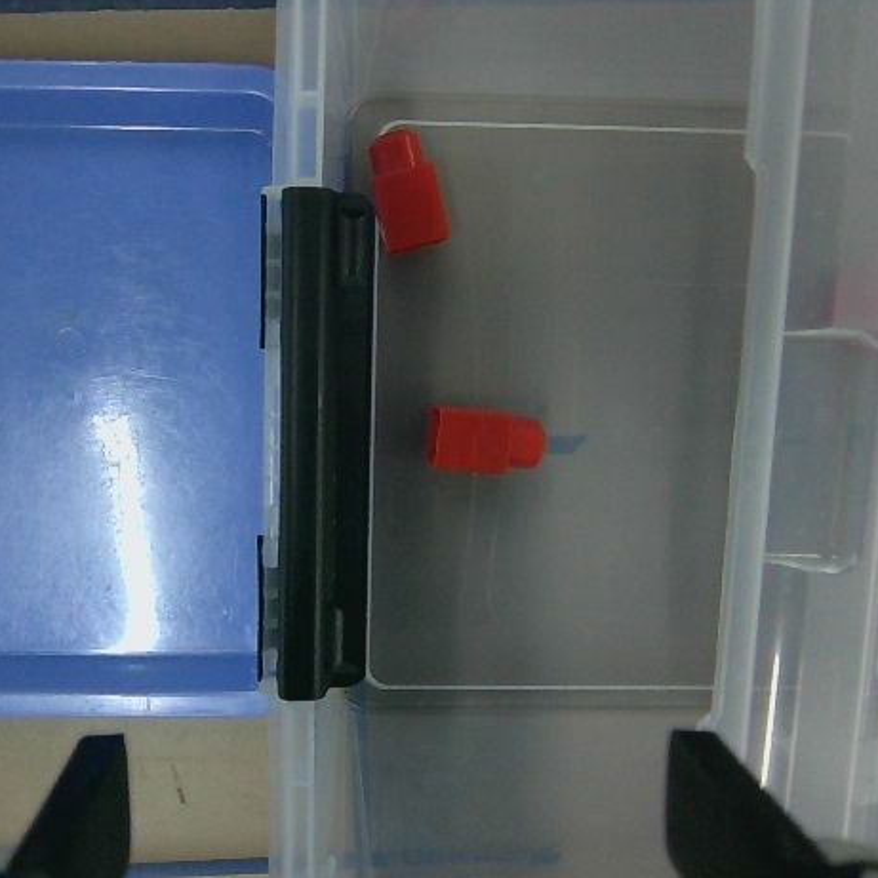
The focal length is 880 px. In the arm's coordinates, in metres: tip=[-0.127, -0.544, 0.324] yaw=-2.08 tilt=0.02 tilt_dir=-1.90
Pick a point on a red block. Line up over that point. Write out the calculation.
Red block: at (478, 440)
Spot straight below the gripper: (358, 539)
Gap right in the image ≈ 0.067 m
Gap up in the image ≈ 0.019 m
Image right, in the arm's axes = (cos(yaw), sin(yaw)) = (cos(-2.08), sin(-2.08)) = (-0.487, -0.873)
Image up, in the arm's axes = (-sin(yaw), cos(yaw)) = (0.873, -0.487)
Move = gap right × image right + gap up × image up = 0.067 × (-0.487, -0.873) + 0.019 × (0.873, -0.487) = (-0.016, -0.068) m
Target = tip + move = (-0.127, -0.544) + (-0.016, -0.068) = (-0.143, -0.612) m
Distance to move = √((-0.016)² + (-0.068)²) = 0.070 m
Already lined up (within 0.02 m)? 0.070 ≥ 0.02, so no
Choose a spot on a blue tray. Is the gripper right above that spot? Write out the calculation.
Blue tray: at (21, 239)
Spot straight below the gripper: (358, 539)
Gap right in the image ≈ -0.169 m
Gap up in the image ≈ 0.124 m
Image right, in the arm's axes = (cos(yaw), sin(yaw)) = (cos(-2.08), sin(-2.08)) = (-0.487, -0.873)
Image up, in the arm's axes = (-sin(yaw), cos(yaw)) = (0.873, -0.487)
Move = gap right × image right + gap up × image up = -0.169 × (-0.487, -0.873) + 0.124 × (0.873, -0.487) = (0.191, 0.087) m
Target = tip + move = (-0.127, -0.544) + (0.191, 0.087) = (0.064, -0.457) m
Distance to move = √(0.191² + 0.087²) = 0.210 m
Lined up (within 0.02 m)? 0.210 ≥ 0.02, so no
